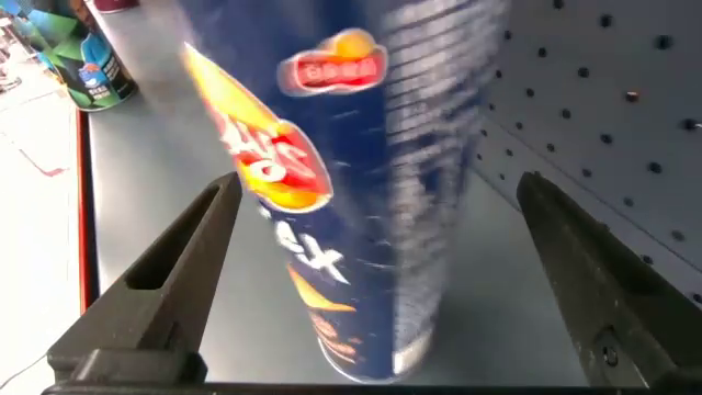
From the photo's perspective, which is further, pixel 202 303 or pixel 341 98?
pixel 202 303

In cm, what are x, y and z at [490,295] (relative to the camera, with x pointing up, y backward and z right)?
(-6.2, -22.9, 8.7)

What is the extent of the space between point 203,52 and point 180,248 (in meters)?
0.051

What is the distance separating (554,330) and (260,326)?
17.5 cm

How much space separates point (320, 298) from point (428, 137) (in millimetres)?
83

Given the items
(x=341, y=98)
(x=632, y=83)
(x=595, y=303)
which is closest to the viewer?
(x=341, y=98)

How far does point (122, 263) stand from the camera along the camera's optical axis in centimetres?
25.8

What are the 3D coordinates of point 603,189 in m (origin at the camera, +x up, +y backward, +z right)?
(0.004, -0.198, 0.137)

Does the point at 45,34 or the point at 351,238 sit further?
the point at 45,34

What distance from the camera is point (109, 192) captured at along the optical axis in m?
0.309

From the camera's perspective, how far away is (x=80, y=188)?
0.319 m

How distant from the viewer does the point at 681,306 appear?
7.2 cm

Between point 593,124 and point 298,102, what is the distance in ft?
0.606

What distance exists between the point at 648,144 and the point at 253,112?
184 millimetres

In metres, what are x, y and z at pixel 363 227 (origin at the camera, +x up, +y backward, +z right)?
(-0.007, -0.090, 0.003)

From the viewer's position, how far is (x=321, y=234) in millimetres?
98

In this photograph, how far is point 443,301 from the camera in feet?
0.748

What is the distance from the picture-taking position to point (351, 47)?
5.5cm

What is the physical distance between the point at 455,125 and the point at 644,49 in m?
0.141

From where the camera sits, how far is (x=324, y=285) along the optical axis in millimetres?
123

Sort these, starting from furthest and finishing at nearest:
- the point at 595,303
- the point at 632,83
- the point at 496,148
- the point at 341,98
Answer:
the point at 496,148 → the point at 632,83 → the point at 595,303 → the point at 341,98

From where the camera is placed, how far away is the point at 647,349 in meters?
0.068

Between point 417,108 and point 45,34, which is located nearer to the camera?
point 417,108
